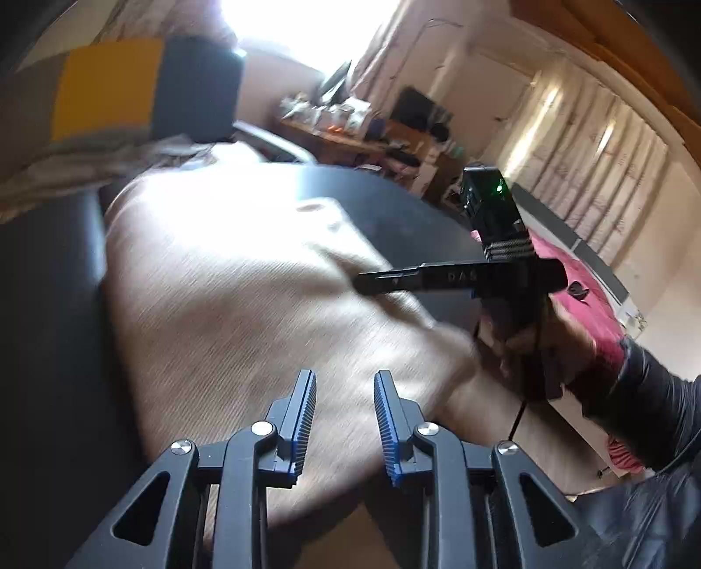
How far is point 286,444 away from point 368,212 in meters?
0.513

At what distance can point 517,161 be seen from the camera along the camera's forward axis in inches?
81.71

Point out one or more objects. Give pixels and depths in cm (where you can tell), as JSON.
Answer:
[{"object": "beige knit sweater", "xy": [246, 307]}, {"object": "black leather-look table", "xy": [44, 307]}, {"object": "dark sleeve", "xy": [635, 385]}, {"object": "cluttered desk", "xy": [342, 127], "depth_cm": 129.2}]

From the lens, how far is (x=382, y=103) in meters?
1.574

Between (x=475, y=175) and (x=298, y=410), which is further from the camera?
(x=475, y=175)

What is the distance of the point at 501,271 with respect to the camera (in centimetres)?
17.3

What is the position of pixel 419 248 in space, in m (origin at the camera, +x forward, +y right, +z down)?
(0.498, 0.141, -0.104)

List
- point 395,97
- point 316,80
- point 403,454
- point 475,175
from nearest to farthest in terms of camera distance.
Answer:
point 403,454, point 475,175, point 316,80, point 395,97

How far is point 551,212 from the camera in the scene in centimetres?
204.0

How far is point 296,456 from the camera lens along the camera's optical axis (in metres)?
0.071

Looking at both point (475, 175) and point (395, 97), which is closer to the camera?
point (475, 175)

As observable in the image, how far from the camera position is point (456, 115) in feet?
7.092

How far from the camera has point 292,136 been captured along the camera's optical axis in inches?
46.46

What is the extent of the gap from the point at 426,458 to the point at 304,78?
1763mm

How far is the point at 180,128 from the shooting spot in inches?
26.65

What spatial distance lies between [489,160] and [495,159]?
7.6 centimetres

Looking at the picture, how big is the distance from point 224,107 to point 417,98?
75.50 inches

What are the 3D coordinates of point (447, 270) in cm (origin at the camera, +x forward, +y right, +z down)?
(18.2, 7.3, -2.3)
